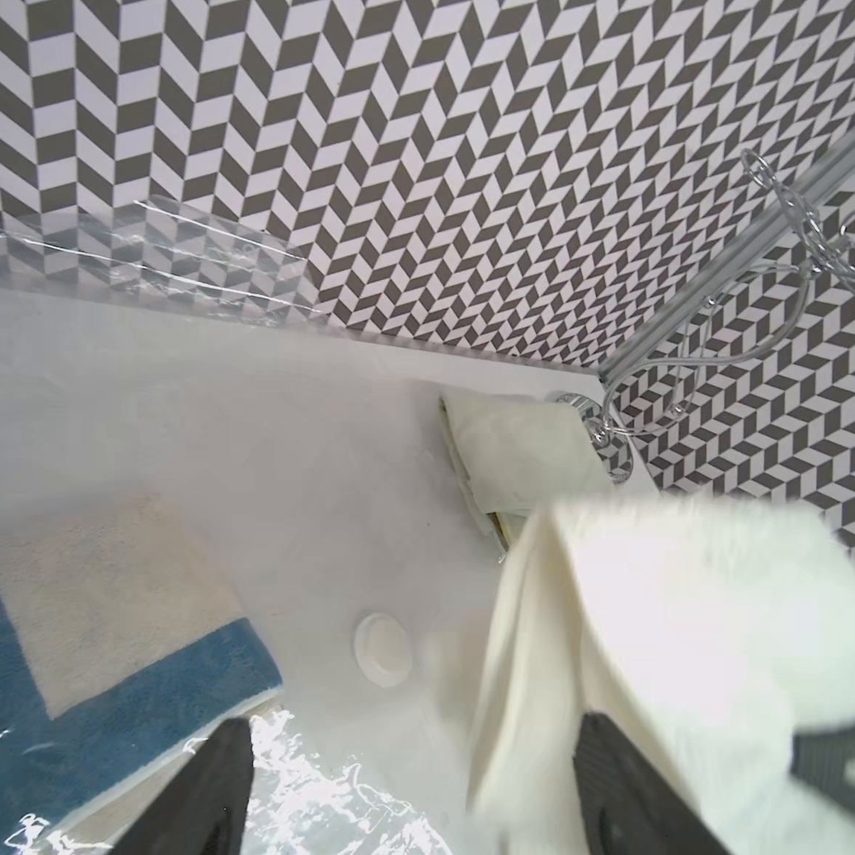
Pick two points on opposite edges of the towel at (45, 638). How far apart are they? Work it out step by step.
Real size ≈ 16.9 cm
Opposite edges: (4, 535), (112, 803)
Size in pixels = √((112 - 4)² + (803 - 535)²) = 289 px
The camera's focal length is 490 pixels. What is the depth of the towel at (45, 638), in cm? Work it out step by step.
Distance = focal length × real size / size in pixels = 490 × 16.9 / 289 = 28.7 cm
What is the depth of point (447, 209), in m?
0.55
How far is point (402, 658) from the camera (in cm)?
41.5
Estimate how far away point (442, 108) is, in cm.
45.0
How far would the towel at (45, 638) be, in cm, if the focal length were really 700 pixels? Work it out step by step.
Distance = focal length × real size / size in pixels = 700 × 16.9 / 289 = 40.9 cm
